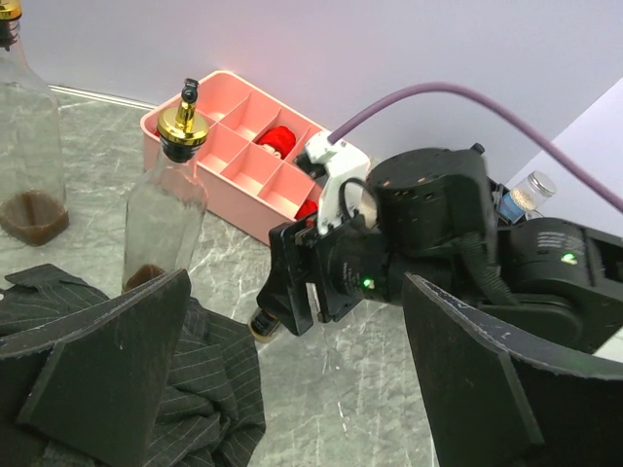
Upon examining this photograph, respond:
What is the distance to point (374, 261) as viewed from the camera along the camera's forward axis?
0.29 m

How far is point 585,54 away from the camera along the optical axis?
2.376ft

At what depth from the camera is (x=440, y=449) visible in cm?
10.5

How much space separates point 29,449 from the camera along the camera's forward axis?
70mm

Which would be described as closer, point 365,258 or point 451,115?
point 365,258

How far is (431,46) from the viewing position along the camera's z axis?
66.2 cm

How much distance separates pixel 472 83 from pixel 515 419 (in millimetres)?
794

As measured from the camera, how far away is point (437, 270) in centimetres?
26.2

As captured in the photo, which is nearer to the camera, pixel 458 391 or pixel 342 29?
pixel 458 391

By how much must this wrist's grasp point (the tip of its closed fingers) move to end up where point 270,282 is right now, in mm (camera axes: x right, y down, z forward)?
(-31, 26, 207)

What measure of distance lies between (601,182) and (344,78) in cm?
58.7

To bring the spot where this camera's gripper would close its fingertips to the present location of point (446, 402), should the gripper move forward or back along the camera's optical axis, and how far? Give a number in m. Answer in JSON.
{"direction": "back", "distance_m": 0.049}

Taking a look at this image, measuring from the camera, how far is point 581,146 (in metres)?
0.83

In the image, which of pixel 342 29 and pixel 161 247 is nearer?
pixel 161 247

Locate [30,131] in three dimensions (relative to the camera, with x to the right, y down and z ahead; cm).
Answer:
(-24.3, -9.1, 32.8)

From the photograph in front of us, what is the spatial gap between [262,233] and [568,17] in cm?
65.2

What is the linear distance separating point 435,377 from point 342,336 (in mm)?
426

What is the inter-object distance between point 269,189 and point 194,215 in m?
0.28

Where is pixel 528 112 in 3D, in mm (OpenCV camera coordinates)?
(471, -267, 816)

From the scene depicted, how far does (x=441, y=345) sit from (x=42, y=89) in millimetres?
377

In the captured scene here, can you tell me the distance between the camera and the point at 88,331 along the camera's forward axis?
0.276 feet

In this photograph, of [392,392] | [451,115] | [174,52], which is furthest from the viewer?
[451,115]

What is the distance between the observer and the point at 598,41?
70.6 cm

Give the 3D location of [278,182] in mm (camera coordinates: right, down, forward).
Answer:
(-51, -87, 617)

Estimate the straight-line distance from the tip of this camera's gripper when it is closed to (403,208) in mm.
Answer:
113

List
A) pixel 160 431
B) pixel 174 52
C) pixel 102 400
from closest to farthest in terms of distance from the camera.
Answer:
pixel 102 400 < pixel 160 431 < pixel 174 52

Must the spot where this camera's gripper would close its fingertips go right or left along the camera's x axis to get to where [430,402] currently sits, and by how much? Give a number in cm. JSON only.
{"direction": "right", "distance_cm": 4.2}
